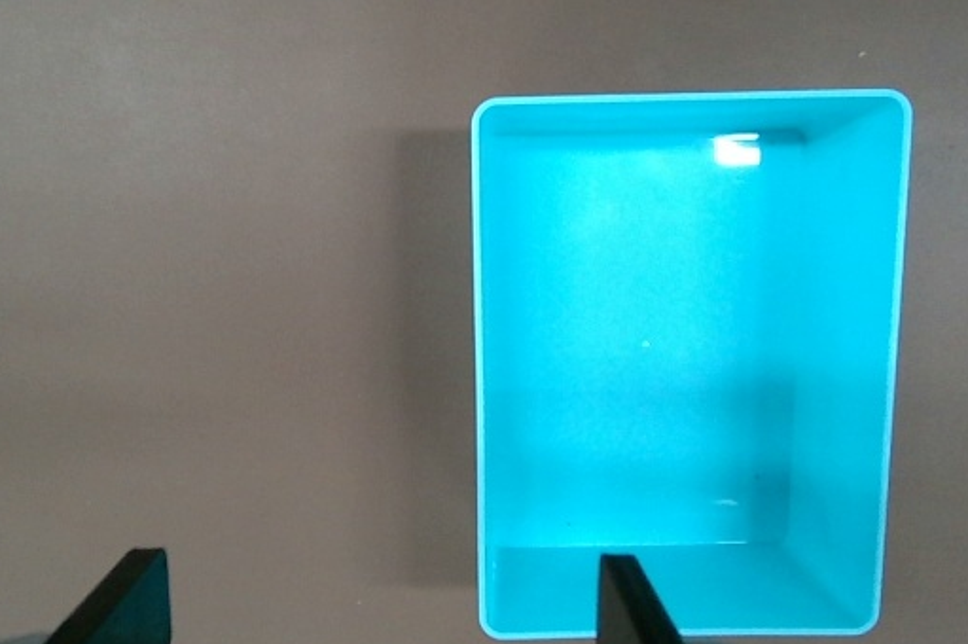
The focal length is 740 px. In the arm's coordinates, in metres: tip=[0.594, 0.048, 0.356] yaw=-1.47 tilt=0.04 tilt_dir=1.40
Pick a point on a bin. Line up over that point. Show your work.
Bin: pixel (482, 358)
Spot straight below the gripper: (435, 334)
Gap right in the picture ≈ 0.029 m
Gap up in the picture ≈ 0.002 m
Picture right, in the arm's axes = (cos(yaw), sin(yaw)) = (cos(-1.47), sin(-1.47)) = (0.101, -0.995)
Picture up, in the arm's axes = (-sin(yaw), cos(yaw)) = (0.995, 0.101)
Move = gap right × picture right + gap up × picture up = 0.029 × (0.101, -0.995) + 0.002 × (0.995, 0.101) = (0.005, -0.029) m
Target = tip + move = (0.594, 0.048) + (0.005, -0.029) = (0.599, 0.019) m
Distance to move = √(0.005² + (-0.029)²) = 0.029 m
Lined up before the move (within 0.02 m)? 0.029 ≥ 0.02, so no
